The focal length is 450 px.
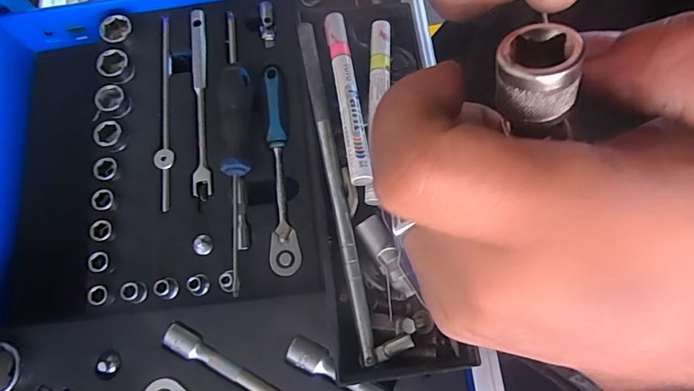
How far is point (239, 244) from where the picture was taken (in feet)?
1.20

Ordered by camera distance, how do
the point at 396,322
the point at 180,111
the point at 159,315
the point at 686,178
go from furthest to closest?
the point at 180,111 > the point at 159,315 > the point at 396,322 > the point at 686,178

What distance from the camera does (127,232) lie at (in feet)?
1.21

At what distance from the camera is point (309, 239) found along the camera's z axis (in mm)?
365

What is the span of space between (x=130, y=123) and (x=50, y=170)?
0.330ft

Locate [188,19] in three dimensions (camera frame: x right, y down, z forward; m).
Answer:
(-0.152, -0.169, 0.431)

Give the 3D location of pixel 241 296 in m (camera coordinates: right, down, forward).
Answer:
(-0.082, 0.079, 0.348)

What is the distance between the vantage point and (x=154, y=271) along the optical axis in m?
0.36

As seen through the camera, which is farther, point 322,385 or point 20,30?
point 20,30

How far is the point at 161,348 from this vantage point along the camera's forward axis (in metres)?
0.34

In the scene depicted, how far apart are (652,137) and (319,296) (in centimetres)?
26.8

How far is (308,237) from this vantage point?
366 millimetres

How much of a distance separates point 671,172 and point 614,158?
0.01 m

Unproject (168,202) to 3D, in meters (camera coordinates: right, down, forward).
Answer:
(-0.152, 0.006, 0.380)

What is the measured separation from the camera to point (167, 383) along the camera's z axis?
33.5 centimetres

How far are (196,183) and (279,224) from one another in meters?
0.08

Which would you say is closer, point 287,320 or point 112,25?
point 287,320

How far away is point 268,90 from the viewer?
0.40 meters

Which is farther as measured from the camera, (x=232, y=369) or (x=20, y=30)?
(x=20, y=30)

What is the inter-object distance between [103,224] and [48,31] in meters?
0.23

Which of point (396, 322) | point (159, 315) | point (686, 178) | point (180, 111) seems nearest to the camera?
point (686, 178)

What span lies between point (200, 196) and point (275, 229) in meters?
0.07

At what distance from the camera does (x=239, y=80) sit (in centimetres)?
38.5
